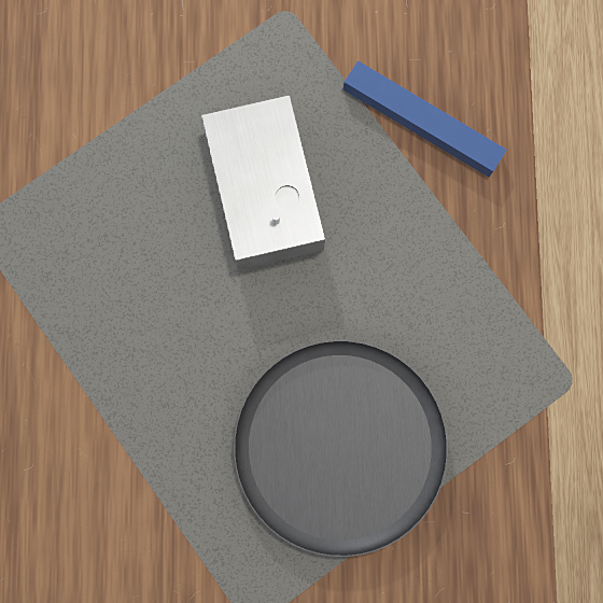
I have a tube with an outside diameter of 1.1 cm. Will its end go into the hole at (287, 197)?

yes

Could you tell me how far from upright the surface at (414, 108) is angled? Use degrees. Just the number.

90

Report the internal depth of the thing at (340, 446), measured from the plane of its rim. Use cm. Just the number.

1.2

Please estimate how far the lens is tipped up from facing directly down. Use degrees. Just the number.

8

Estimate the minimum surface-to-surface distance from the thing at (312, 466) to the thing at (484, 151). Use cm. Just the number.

17.1

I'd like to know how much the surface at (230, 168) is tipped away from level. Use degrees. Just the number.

0

